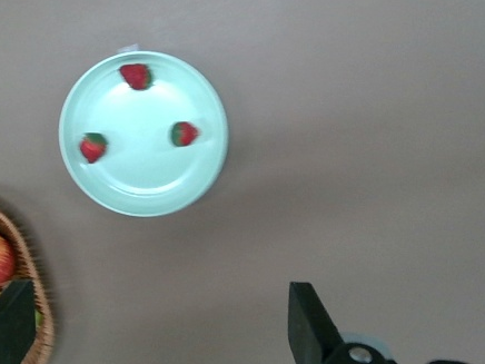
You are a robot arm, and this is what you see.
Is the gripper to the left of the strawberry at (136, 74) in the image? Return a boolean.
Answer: False
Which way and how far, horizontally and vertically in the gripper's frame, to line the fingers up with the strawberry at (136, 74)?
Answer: Left by 53 millimeters; up by 95 millimeters.
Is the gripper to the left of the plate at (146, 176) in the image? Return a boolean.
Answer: False
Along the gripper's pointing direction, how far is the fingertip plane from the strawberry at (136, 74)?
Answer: About 346 millimeters.
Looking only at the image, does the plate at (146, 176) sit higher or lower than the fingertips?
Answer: Higher.
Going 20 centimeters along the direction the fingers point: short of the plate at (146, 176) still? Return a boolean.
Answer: True
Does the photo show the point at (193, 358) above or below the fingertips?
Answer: Below.
